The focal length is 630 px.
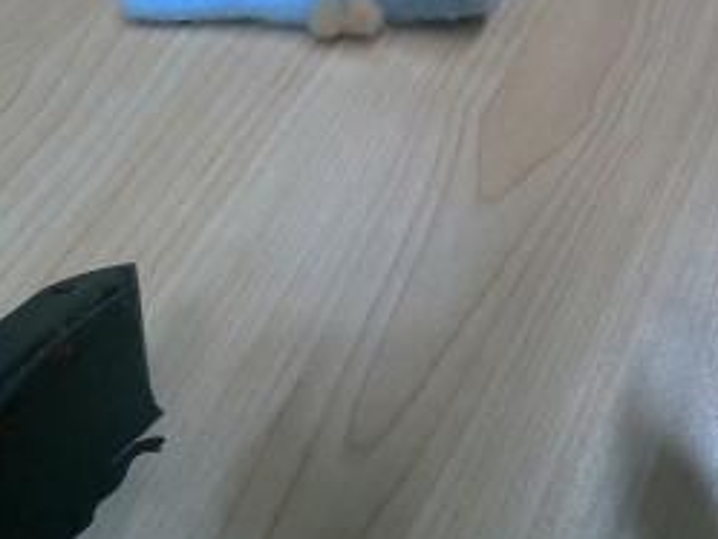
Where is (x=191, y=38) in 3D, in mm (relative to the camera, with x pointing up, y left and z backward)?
(63, 45, -171)

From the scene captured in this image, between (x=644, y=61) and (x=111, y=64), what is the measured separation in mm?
137

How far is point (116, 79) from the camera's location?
167mm

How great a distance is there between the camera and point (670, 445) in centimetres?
10.3

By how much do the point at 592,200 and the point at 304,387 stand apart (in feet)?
0.231

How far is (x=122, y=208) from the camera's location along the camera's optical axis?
0.145m

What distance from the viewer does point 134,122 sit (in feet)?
0.519

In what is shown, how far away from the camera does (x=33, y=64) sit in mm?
175

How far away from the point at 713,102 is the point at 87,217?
14.4cm

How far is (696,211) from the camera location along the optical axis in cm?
12.4

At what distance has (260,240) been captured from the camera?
13.5 centimetres

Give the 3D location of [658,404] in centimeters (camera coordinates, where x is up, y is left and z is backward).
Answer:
(-2.4, -5.2, -10.6)

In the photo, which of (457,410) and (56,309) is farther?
(457,410)

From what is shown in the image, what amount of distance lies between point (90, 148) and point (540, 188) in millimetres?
108

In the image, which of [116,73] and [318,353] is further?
[116,73]

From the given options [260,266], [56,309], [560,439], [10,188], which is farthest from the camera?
[10,188]

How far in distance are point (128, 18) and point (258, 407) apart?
0.126 meters

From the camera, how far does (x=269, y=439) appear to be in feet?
0.370

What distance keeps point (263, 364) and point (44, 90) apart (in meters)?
0.105

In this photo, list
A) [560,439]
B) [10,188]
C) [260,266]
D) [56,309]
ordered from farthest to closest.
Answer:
1. [10,188]
2. [260,266]
3. [560,439]
4. [56,309]

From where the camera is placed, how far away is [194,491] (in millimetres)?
110

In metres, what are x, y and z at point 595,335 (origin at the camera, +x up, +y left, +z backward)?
(-0.012, -0.044, -0.114)
